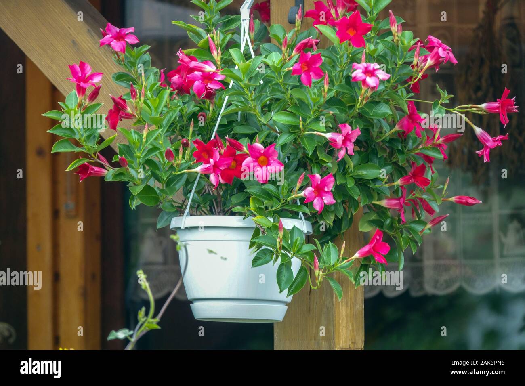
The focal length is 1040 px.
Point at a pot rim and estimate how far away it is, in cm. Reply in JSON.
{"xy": [232, 222], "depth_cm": 188.6}
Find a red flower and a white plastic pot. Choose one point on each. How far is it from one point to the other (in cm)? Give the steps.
Red flower: pixel (233, 165), depth ≈ 187.5 cm
White plastic pot: pixel (229, 270), depth ≈ 189.8 cm
Difference in the image plane ≈ 19.2 cm
Depth difference = 189.8 − 187.5 = 2.3 cm
Straight-line distance = √(difference in the image plane² + depth difference²) = √(19.2² + 2.3²) = 19.3 cm
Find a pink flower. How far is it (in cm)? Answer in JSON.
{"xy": [262, 161], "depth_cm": 183.2}
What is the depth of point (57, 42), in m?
2.27
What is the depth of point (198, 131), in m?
2.03
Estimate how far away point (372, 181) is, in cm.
198.7
